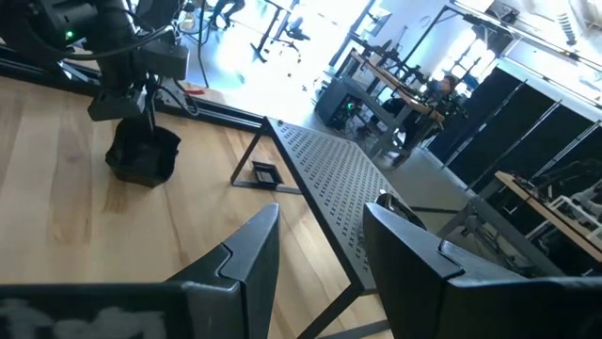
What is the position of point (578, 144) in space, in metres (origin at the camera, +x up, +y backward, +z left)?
(0.279, -3.610, -3.318)

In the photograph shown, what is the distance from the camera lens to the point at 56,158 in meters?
0.421

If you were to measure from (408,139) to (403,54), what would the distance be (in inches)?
53.66

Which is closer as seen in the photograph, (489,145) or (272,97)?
(272,97)

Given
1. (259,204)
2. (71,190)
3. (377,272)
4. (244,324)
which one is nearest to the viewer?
(244,324)

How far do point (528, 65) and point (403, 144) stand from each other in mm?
2188

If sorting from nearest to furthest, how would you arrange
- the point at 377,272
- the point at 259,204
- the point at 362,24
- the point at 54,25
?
the point at 377,272 → the point at 54,25 → the point at 259,204 → the point at 362,24

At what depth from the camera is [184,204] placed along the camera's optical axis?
480 mm

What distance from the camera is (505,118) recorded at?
422.8cm

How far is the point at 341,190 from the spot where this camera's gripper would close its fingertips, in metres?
0.347

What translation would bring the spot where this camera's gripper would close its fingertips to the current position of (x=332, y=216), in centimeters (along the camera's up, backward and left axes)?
(-4.2, -27.8, -3.1)

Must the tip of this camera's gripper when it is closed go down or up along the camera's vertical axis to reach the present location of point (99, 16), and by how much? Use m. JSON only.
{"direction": "up", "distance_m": 0.186}

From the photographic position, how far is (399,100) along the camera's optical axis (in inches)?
144.01

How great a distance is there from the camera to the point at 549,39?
4.031 metres

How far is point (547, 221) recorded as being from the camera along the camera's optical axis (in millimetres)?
2474

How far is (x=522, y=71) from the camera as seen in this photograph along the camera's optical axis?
415.4 cm

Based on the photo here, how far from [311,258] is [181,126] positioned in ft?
1.243

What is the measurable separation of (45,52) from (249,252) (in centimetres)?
35.0

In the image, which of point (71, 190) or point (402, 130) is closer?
point (71, 190)

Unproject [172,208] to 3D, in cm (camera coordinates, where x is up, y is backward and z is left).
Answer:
(-6.1, -46.1, 19.1)

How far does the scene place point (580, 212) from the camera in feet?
7.964

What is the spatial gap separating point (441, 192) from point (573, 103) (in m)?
1.873

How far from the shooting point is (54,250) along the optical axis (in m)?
0.330

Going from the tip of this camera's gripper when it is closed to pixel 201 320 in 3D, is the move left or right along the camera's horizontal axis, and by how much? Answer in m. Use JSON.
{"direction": "left", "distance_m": 0.023}

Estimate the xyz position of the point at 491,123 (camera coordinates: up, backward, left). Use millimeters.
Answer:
(632, -4349, -2745)

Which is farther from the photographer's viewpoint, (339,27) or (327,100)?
(339,27)

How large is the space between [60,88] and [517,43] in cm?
537.7
